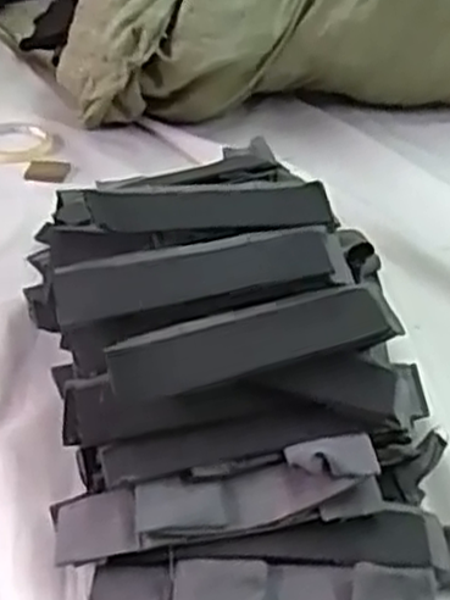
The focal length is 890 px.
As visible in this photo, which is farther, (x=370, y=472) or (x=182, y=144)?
(x=182, y=144)

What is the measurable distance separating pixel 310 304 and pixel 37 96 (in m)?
0.709

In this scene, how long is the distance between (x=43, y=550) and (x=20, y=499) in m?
0.050

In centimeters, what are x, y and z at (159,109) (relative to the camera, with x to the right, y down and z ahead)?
(-8.0, -23.0, 106.7)

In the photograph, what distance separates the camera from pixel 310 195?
0.663 meters

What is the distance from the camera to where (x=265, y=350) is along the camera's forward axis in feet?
1.883

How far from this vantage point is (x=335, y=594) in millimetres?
530

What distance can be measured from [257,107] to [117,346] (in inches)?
25.30

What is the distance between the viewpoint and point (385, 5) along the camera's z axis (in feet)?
3.440

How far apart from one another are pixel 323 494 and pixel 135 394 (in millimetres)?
128

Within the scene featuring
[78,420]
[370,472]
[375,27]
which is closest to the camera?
[370,472]

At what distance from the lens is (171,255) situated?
60.5 centimetres

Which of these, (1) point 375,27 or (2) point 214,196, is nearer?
(2) point 214,196

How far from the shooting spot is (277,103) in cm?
113.9

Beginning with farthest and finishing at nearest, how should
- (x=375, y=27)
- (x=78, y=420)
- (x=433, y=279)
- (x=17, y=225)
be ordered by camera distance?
(x=375, y=27)
(x=17, y=225)
(x=433, y=279)
(x=78, y=420)

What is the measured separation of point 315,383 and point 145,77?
0.554 metres

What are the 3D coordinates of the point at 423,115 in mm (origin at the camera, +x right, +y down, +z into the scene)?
(266, -247, 1165)

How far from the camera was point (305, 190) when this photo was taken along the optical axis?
0.669m

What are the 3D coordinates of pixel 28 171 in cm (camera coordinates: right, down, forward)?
(-21.7, -14.3, 99.2)

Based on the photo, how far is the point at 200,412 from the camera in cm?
57.6

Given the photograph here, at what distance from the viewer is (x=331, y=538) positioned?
54.0 centimetres

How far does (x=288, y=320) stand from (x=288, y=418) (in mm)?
63
